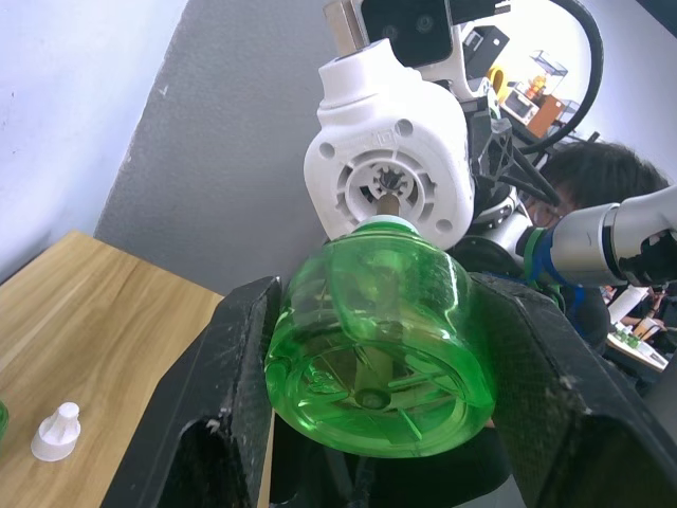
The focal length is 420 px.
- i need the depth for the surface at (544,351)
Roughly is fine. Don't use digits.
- Six centimetres.
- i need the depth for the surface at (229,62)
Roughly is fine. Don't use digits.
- Sixty-five centimetres.
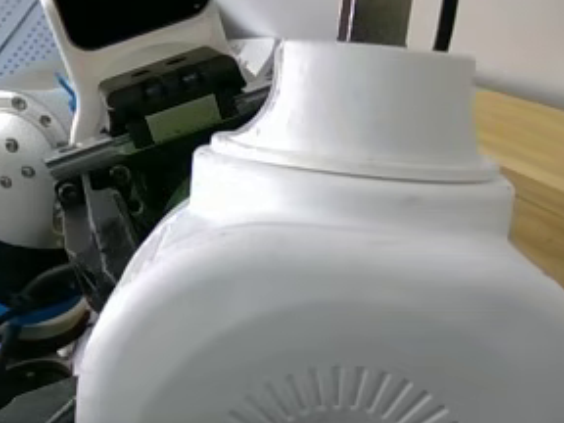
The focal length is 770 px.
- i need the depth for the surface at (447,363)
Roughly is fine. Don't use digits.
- Seven centimetres.
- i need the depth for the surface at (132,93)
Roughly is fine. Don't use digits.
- Nineteen centimetres.
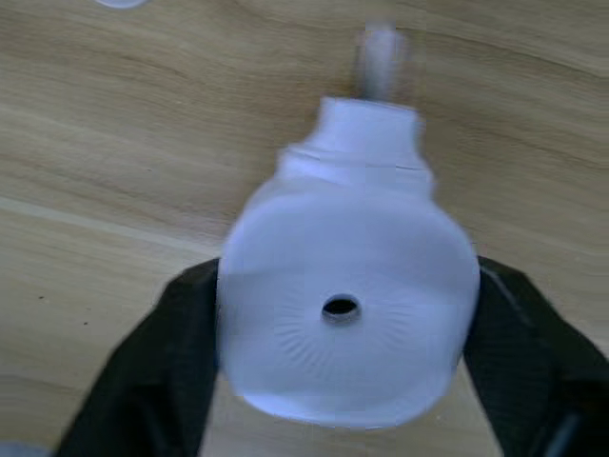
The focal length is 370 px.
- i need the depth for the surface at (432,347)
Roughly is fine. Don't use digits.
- Eight centimetres.
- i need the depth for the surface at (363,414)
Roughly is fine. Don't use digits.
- Nine centimetres.
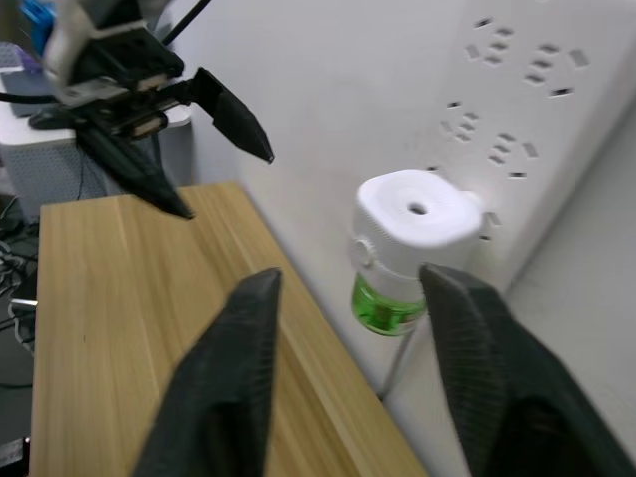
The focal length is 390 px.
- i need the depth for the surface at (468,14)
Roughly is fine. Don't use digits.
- Eighteen centimetres.
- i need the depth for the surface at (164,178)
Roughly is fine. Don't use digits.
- Twenty-one centimetres.
